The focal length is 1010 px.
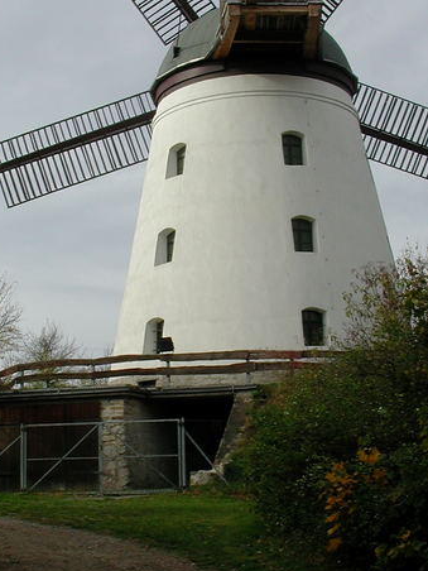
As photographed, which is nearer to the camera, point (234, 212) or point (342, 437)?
point (342, 437)

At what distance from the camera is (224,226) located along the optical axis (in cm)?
2297

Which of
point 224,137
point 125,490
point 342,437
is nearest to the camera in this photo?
point 342,437

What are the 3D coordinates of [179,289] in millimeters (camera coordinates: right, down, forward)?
(-774, 98, 22871)

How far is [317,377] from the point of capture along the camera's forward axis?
53.2ft

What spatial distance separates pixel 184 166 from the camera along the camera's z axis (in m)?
24.0

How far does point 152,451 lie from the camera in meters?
21.7

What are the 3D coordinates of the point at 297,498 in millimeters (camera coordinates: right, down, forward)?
(990, 2531, 12168)

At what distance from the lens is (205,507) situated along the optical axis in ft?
52.0

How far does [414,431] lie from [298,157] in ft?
43.0

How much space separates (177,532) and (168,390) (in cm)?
803

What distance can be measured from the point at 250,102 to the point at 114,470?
9.19 metres

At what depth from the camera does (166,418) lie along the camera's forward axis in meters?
22.0

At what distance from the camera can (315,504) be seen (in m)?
11.7

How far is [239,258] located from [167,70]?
582 cm

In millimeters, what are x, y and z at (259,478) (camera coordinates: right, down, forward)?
(586, 2492, 13209)

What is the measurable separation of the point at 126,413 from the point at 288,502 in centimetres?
928

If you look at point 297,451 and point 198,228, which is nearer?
point 297,451

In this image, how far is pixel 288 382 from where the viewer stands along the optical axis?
63.7 feet

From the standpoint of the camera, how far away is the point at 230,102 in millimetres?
23895

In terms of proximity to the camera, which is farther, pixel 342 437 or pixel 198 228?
pixel 198 228

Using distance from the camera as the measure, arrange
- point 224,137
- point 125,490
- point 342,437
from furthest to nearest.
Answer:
point 224,137 → point 125,490 → point 342,437

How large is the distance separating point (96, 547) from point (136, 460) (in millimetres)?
8145
